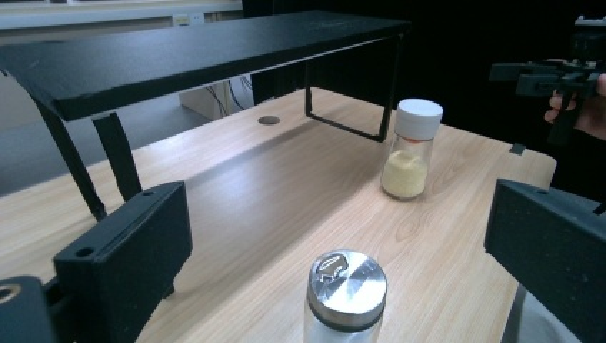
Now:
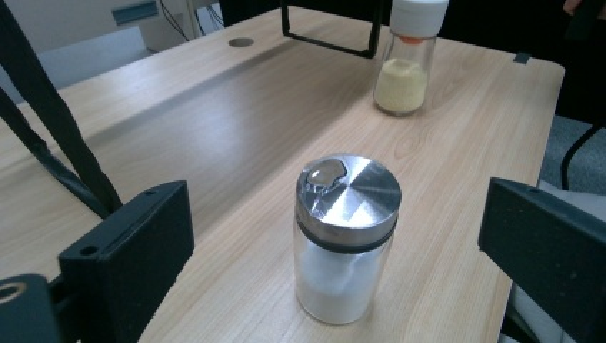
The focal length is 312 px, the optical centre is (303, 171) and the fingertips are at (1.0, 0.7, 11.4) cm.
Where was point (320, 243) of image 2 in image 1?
[324, 322]
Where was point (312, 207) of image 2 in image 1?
[319, 293]
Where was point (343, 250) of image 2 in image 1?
[342, 329]
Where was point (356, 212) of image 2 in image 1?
[352, 300]
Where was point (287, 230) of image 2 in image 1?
[299, 301]
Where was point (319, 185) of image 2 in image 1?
[326, 276]
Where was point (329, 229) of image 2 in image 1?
[331, 312]
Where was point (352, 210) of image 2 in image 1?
[349, 298]
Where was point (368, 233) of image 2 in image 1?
[361, 318]
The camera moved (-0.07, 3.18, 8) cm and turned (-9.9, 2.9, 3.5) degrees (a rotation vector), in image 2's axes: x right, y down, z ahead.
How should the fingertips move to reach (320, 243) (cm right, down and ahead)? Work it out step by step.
Match in image 1: (324, 322)
Lens distortion: small, but the point shifts too little to triangulate reliably
Depth ≈ 19.8 cm
Right of the camera = (x - centre x) · depth / focal length = (320 - 303) · 19.8 / 312 = 1.1 cm
Down from the camera = (y - centre y) · depth / focal length = (243 - 171) · 19.8 / 312 = 4.6 cm
Offset = (right, down, depth) - fingertips = (1.1, 4.6, 19.8) - (1.0, 0.7, 11.4) = (0.1, 3.9, 8.4) cm
Between the fingers? no
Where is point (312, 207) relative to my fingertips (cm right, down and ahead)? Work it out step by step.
Match in image 1: (319, 293)
Lens distortion: small
Corrected for the turn = (319, 293) rotated by (9.9, -2.9, -3.5) degrees = (308, 233)
Shift in y = 233 - 207 = 26 px
Pixels from centre = 233 - 171 = 62 px
Depth = (focal length · move down - pixels from centre · move ahead) / shift = (312 · 3.18 - 62 · 8) / 26 = (992.16 - 496) / 26 = 496.16 / 26 = 19.1 cm
Right of the camera = (x - centre x) · depth / focal length = (312 - 303) · 19.1 / 312 = 0.6 cm
Down from the camera = (y - centre y) · depth / focal length = (207 - 171) · 19.1 / 312 = 2.2 cm
Offset = (right, down, depth) - fingertips = (0.6, 2.2, 19.1) - (1.0, 0.7, 11.4) = (-0.4, 1.5, 7.7) cm
Between the fingers? no
